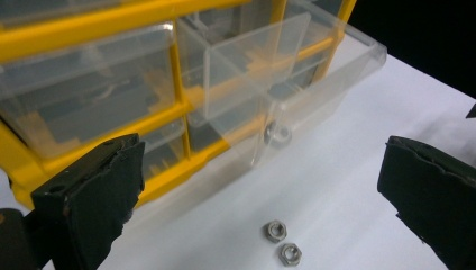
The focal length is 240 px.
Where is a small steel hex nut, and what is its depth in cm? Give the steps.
Position in the image: (290, 254)
Endpoints: (280, 254), (301, 254)
Apparent size = 301 - 280 = 21 px
Real size ~ 2.4 cm
Distance from the camera = focal length * real size / apparent size = 240 * 2.4 / 21 = 27.4 cm
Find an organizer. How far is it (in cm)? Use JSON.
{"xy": [217, 77], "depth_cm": 17.0}
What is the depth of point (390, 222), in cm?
30.4
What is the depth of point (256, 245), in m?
0.27
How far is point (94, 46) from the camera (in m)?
0.15
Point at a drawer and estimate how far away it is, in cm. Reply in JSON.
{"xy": [83, 89], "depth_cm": 16.4}
